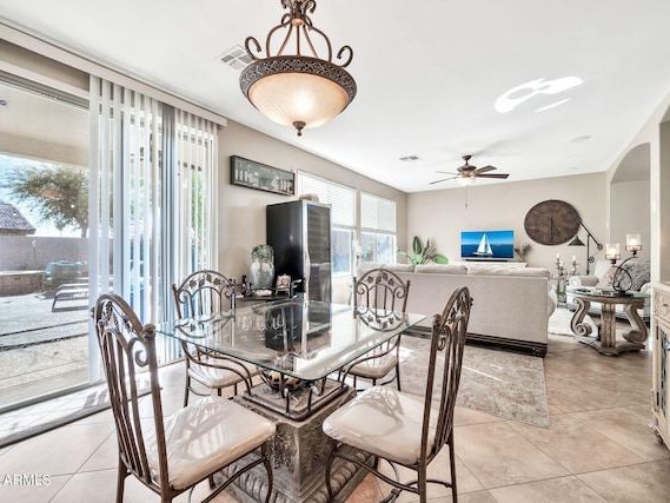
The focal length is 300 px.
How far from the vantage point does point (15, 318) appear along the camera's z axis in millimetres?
2263

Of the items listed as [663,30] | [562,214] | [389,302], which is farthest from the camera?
[562,214]

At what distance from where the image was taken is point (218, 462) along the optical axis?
3.43 ft

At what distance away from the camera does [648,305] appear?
12.4ft

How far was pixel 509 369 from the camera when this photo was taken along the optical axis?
2.81 metres

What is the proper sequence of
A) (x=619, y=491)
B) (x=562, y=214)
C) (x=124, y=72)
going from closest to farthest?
(x=619, y=491) < (x=124, y=72) < (x=562, y=214)

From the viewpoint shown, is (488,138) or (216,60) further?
(488,138)

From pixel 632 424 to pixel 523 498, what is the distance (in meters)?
1.21

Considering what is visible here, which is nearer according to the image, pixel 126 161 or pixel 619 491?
pixel 619 491

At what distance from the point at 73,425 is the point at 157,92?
107 inches

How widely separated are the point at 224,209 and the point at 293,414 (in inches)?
106

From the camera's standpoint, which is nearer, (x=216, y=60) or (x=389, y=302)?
(x=216, y=60)

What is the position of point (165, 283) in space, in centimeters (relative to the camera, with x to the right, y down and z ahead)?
(-160, 30, 290)

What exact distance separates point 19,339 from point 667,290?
4172mm

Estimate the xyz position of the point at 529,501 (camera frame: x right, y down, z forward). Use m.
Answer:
(0.89, 1.14, 1.36)

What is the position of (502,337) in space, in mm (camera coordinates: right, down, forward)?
(1888, 966, 3349)

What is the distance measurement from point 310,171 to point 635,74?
3743 mm

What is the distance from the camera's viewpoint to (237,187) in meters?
3.65

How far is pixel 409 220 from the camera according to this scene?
8.13 meters

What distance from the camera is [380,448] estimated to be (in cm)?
111

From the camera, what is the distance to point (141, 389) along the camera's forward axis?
2.49 metres

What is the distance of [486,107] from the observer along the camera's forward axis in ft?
10.4

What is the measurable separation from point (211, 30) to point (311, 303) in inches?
84.9
